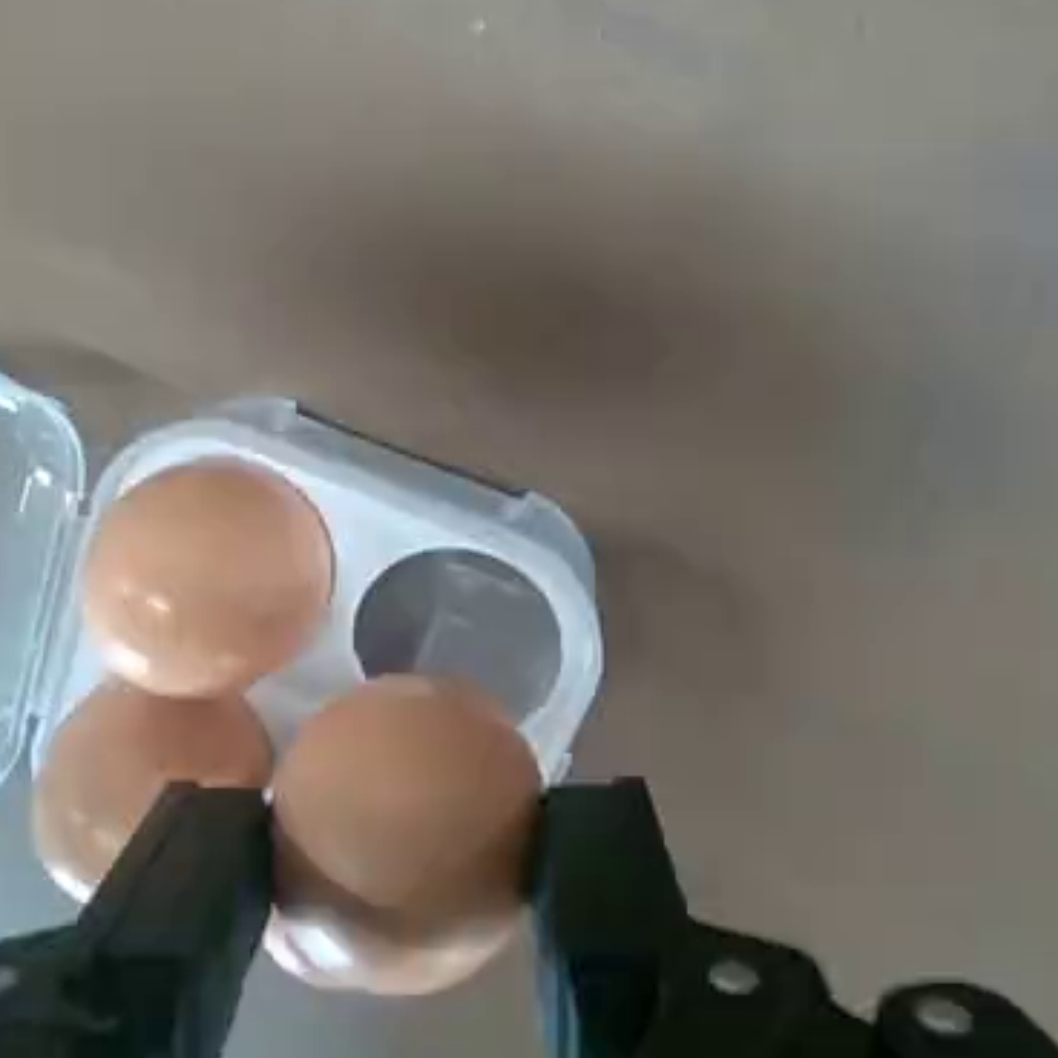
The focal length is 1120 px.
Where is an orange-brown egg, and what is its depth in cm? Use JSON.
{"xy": [127, 740], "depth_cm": 21.1}
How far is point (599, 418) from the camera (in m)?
0.230
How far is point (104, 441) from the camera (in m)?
0.246
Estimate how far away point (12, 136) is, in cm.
22.8
